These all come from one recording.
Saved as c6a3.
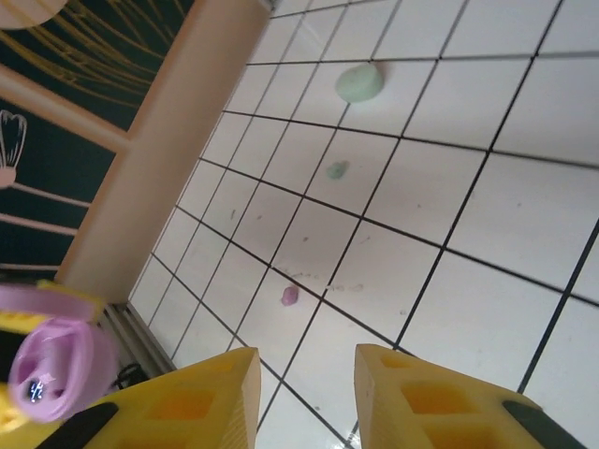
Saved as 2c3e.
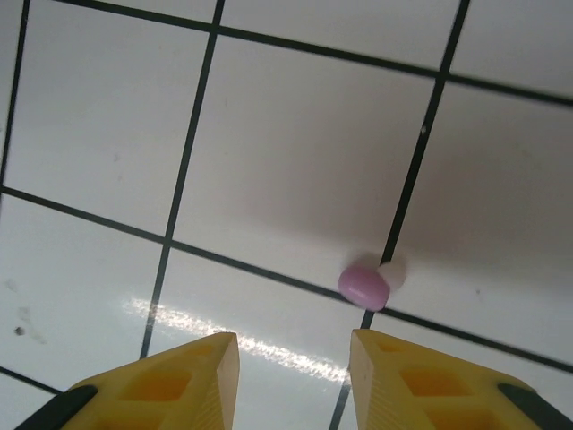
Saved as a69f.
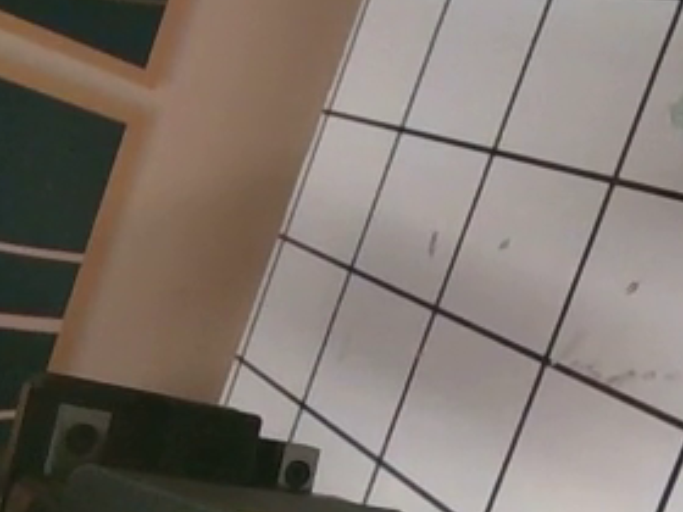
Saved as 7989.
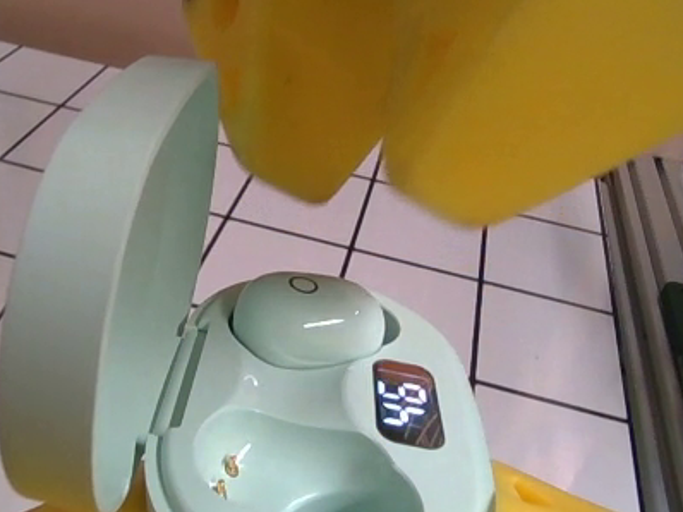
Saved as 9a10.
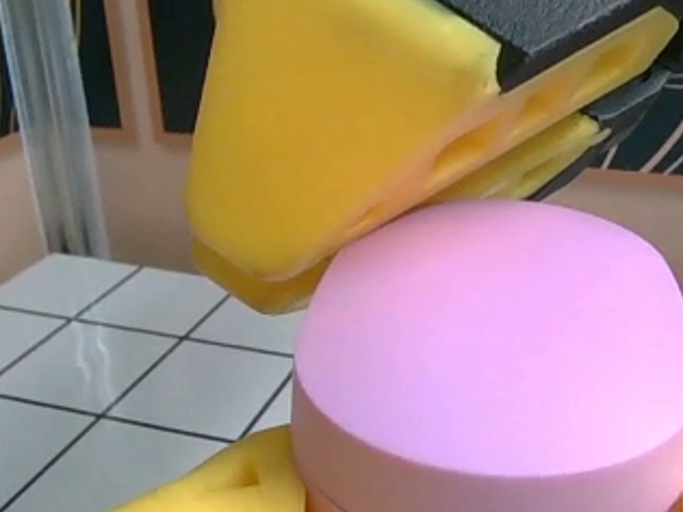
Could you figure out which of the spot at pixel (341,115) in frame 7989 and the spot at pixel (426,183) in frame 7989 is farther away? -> the spot at pixel (341,115) in frame 7989
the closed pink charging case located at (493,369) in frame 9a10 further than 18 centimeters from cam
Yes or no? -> No
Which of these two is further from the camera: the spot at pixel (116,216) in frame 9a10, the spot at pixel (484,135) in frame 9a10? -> The spot at pixel (116,216) in frame 9a10.
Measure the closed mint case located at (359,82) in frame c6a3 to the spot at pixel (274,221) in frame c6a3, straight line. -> approx 20.5 centimeters
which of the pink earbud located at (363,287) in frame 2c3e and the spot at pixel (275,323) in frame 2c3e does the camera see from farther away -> That's the spot at pixel (275,323) in frame 2c3e.
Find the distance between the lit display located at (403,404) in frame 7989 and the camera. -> The depth is 8.5 centimeters.
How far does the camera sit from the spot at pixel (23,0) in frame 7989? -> Approximately 72.9 centimeters.
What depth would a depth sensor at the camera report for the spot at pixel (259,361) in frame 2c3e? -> I'd estimate 16.7 centimeters.
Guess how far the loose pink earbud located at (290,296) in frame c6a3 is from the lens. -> It's about 42.4 centimeters away.
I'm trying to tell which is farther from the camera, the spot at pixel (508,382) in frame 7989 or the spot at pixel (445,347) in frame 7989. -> My answer is the spot at pixel (508,382) in frame 7989.
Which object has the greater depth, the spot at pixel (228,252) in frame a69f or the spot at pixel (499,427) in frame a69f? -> The spot at pixel (228,252) in frame a69f is farther.
